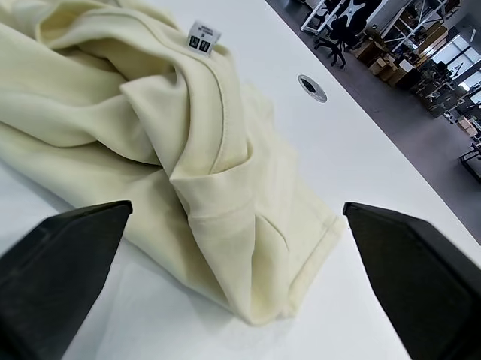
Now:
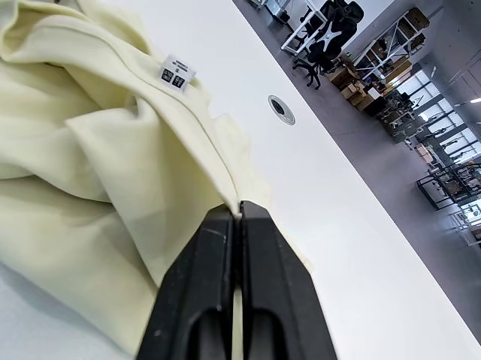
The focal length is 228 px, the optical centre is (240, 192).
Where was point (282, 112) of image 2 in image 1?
[313, 90]
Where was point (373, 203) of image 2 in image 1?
[414, 176]
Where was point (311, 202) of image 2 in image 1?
[350, 175]
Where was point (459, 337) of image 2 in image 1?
out of view
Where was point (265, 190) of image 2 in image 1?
[305, 164]
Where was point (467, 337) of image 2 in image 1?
out of view
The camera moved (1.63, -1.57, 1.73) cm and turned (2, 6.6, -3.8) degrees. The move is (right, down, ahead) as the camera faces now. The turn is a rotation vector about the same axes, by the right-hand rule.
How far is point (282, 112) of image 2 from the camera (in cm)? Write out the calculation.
Same point in image 1: (313, 90)
Lens distortion: small
With the camera's turn undone = (313, 90) rotated by (-2, -6.6, 3.8) degrees = (290, 106)
Shift in x = 290 - 282 = 8 px, too small to triangulate
Estimated depth ≈ 36.7 cm
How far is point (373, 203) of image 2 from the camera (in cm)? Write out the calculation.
Same point in image 1: (414, 176)
Lens distortion: small
With the camera's turn undone = (414, 176) rotated by (-2, -6.6, 3.8) degrees = (376, 195)
Shift in y = 195 - 203 = -8 px, too small to triangulate
Estimated depth ≈ 40.4 cm
